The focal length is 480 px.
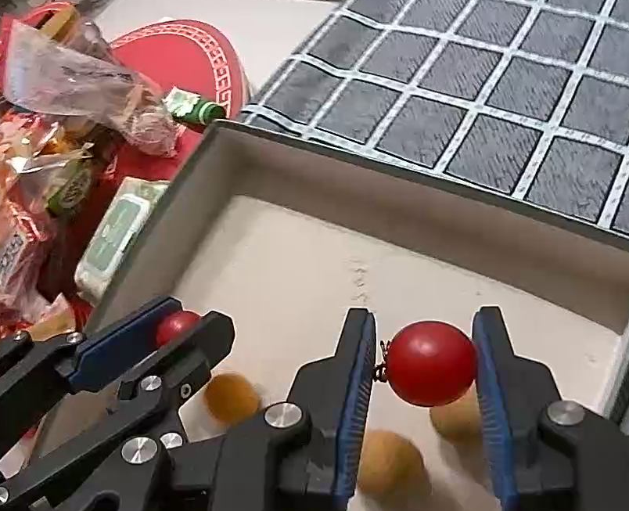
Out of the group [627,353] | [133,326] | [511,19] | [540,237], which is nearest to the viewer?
[627,353]

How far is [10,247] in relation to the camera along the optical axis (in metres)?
0.508

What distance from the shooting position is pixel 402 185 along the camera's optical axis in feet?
0.595

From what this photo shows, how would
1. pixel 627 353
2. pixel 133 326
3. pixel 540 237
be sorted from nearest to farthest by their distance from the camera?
pixel 627 353 < pixel 540 237 < pixel 133 326

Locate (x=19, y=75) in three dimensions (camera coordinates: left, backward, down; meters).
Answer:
(0.351, -0.451, -0.187)

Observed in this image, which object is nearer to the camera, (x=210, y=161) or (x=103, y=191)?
(x=210, y=161)

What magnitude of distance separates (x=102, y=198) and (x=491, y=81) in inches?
19.58

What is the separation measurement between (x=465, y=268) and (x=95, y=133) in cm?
62.2

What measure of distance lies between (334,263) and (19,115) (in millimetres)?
625

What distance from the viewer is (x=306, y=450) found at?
0.078 m

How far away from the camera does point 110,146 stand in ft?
2.127

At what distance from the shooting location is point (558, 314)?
158 mm

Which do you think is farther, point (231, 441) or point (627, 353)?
point (627, 353)

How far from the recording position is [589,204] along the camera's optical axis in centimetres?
17.0

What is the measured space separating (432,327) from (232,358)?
0.396 feet

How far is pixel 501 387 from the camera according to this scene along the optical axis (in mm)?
84

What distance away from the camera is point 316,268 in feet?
0.689

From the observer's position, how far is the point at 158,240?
230 mm

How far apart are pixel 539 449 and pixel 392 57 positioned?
0.231m

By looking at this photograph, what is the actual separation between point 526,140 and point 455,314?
0.283 feet

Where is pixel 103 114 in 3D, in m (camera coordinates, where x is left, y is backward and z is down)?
(0.288, -0.578, -0.174)

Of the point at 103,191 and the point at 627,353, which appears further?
the point at 103,191

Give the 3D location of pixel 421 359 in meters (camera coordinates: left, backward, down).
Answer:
(-0.024, -0.109, 0.025)
